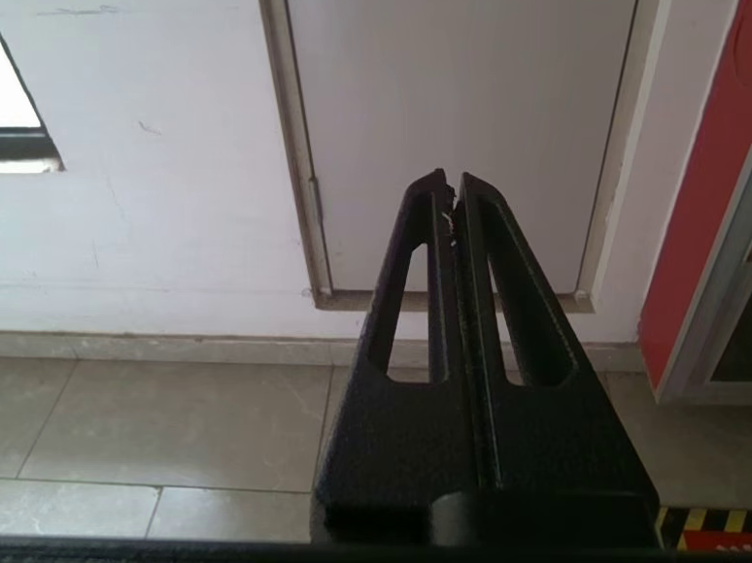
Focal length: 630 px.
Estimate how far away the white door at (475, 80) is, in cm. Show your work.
Actual size ~ 50.5 cm
Edge pixels: (297, 80), (619, 80)
Size in the image = 619 - 297 = 322 px
Distance from the camera = focal length * actual size / size in the image = 630 * 50.5 / 322 = 98.8 cm
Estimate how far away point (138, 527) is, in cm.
116.6
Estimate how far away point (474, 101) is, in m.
1.022
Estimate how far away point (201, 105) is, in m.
1.021
